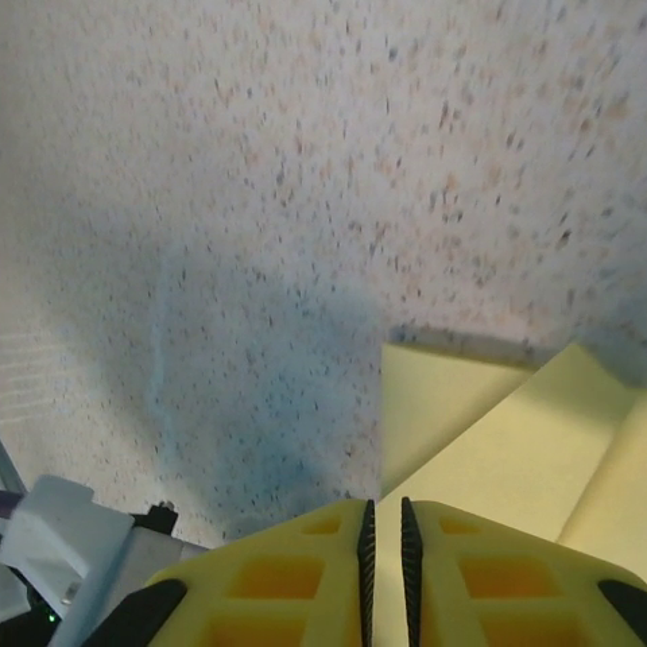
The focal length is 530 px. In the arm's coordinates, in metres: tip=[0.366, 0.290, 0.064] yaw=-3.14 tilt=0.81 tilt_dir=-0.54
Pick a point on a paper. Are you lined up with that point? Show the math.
Paper: pixel (554, 446)
Spot straight below the gripper: (533, 452)
Offset right in the picture ≈ 0.005 m
Offset up in the picture ≈ 0.003 m
Picture right, in the arm's axes = (cos(yaw), sin(yaw)) = (cos(-3.14), sin(-3.14)) = (-1.000, -0.002)
Picture up, in the arm's axes = (-sin(yaw), cos(yaw)) = (0.002, -1.000)
Move = offset right × picture right + offset up × picture up = 0.005 × (-1.000, -0.002) + 0.003 × (0.002, -1.000) = (-0.005, -0.003) m
Goal = tip + move = (0.366, 0.290) + (-0.005, -0.003) = (0.361, 0.287) m
Distance to move = √((-0.005)² + (-0.003)²) = 0.006 m
Lined up (within 0.02 m)? 0.006 < 0.02, so yes
